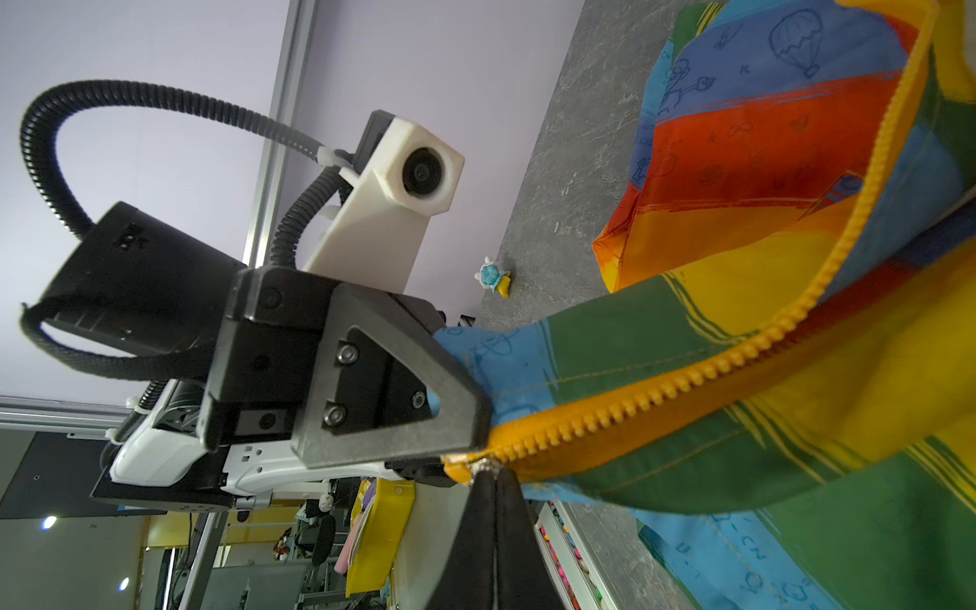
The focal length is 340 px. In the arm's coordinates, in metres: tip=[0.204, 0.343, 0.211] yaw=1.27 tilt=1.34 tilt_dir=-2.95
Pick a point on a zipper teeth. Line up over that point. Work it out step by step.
Zipper teeth: at (526, 448)
Where the gripper would land: (537, 491)
Offset right in the image ≈ 0.013 m, after correcting for the viewing angle (in raw pixels, the point is left of the landing spot)
Offset up in the image ≈ 0.008 m
Image right, in the arm's axes = (cos(yaw), sin(yaw)) = (cos(1.27), sin(1.27)) = (0.296, 0.955)
Image up, in the arm's axes = (-sin(yaw), cos(yaw)) = (-0.955, 0.296)
Move = offset right * image right + offset up * image up = 0.013 * (0.296, 0.955) + 0.008 * (-0.955, 0.296) = (-0.004, 0.015) m
Target = tip + move = (0.204, 0.343) + (-0.004, 0.015) = (0.200, 0.358) m
Length of the move = sqrt((-0.004)^2 + 0.015^2) = 0.016 m
Already lined up (within 0.02 m)? 0.016 < 0.02, so yes
